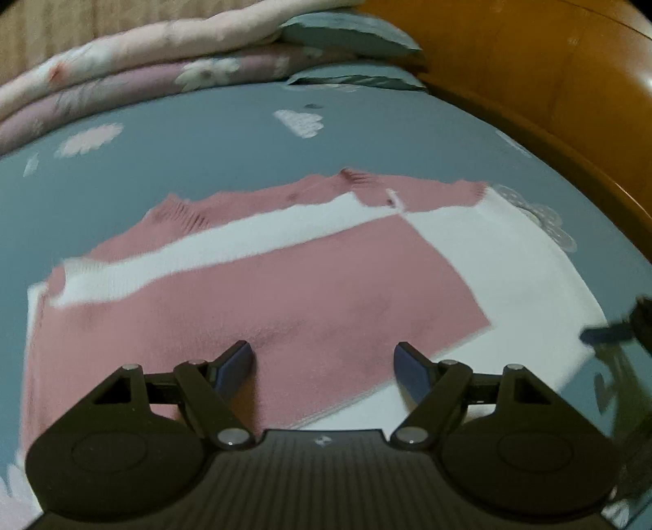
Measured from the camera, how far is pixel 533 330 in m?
0.181

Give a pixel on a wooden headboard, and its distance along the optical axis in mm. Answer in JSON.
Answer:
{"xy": [549, 89], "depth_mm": 454}

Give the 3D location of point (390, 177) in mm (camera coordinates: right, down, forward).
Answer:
(77, -109, 325)

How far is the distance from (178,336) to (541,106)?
0.811 metres

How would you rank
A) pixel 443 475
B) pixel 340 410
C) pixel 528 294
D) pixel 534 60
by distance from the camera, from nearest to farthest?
pixel 443 475 → pixel 340 410 → pixel 528 294 → pixel 534 60

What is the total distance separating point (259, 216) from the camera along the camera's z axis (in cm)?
22.8

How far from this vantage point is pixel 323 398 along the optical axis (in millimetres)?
148

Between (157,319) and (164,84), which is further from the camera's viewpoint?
(164,84)

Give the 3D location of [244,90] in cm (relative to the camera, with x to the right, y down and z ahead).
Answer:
(-18.2, -43.5, 60.7)

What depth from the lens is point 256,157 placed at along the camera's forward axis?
34.9 cm

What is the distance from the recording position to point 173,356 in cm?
14.7

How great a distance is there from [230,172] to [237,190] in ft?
0.143

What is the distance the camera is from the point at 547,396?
67mm

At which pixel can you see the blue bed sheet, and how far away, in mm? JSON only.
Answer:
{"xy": [203, 155], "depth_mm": 347}

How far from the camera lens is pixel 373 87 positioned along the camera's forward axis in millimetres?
739

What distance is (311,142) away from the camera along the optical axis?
39.3cm

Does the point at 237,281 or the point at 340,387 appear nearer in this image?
the point at 340,387

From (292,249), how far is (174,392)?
133 mm

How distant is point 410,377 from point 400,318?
58 millimetres
